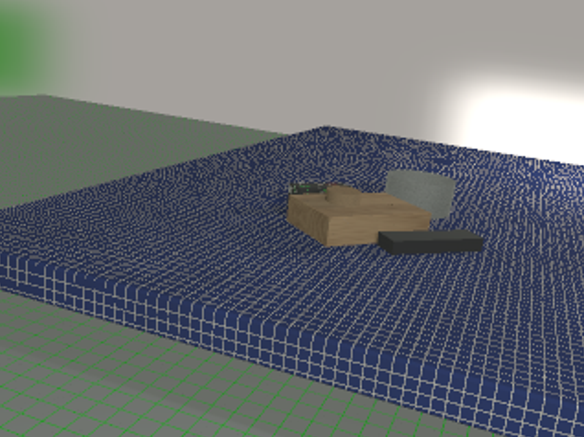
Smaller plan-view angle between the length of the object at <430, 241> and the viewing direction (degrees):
67
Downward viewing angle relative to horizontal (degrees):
16
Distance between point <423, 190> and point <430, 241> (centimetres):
12
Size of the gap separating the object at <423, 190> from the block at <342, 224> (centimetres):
3
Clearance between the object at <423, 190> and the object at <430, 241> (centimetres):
8
